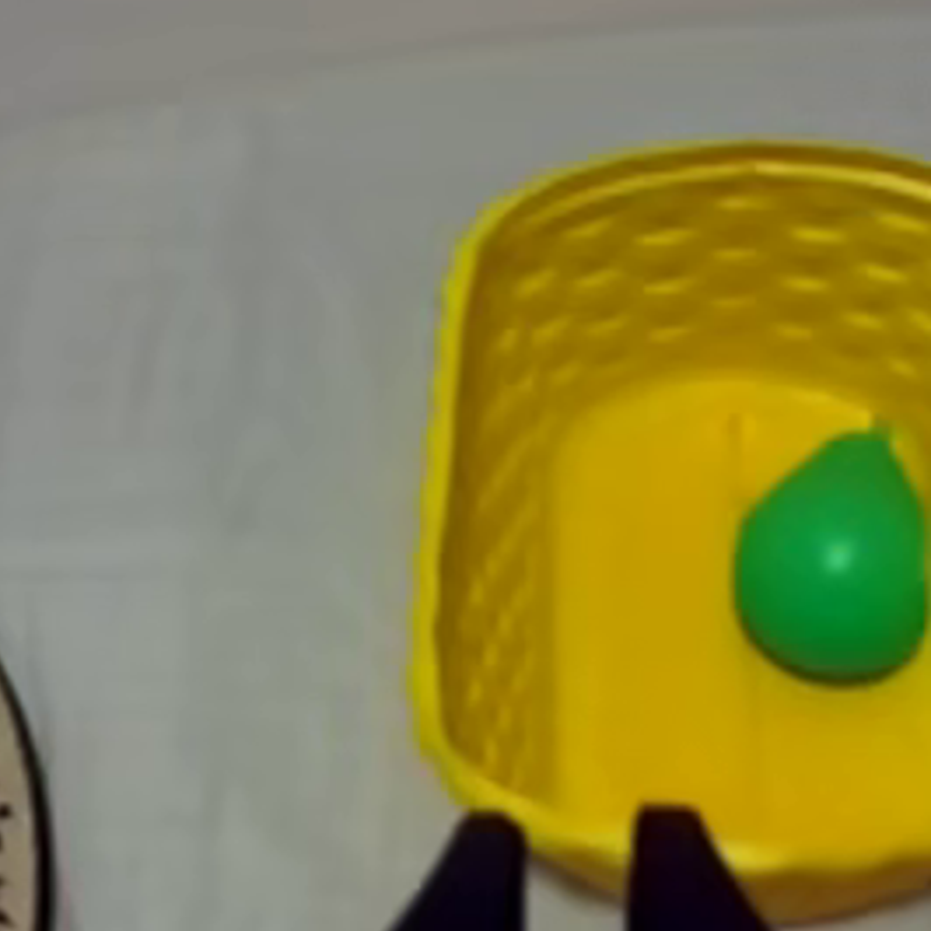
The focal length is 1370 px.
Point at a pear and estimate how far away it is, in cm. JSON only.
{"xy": [827, 540], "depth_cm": 39.3}
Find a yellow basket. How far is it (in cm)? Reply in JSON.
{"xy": [722, 299], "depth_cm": 44.4}
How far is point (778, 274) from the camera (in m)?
0.435
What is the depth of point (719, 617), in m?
0.434
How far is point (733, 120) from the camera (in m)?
0.543
